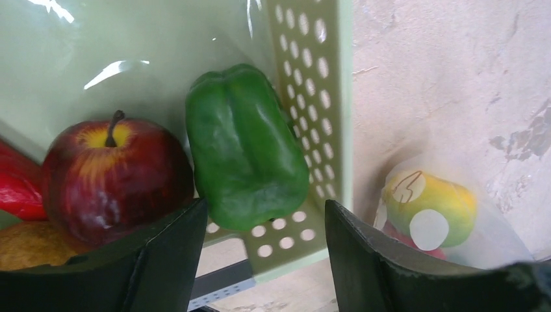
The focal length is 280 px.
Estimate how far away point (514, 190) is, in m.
0.384
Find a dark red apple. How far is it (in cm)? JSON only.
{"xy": [114, 176], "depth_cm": 12.6}
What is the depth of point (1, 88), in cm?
14.5
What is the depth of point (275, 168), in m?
0.146
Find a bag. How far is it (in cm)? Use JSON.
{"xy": [455, 215], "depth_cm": 21.5}
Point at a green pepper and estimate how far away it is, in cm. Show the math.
Position in the image: (243, 156)
Edges: (194, 164), (290, 127)
Apparent size = √((290 − 194)² + (164 − 127)²) = 103 px
Real size ≈ 5.3 cm
Distance = focal length × real size / apparent size = 280 × 5.3 / 103 = 14.4 cm
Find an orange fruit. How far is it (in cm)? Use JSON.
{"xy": [28, 244], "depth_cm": 14.2}
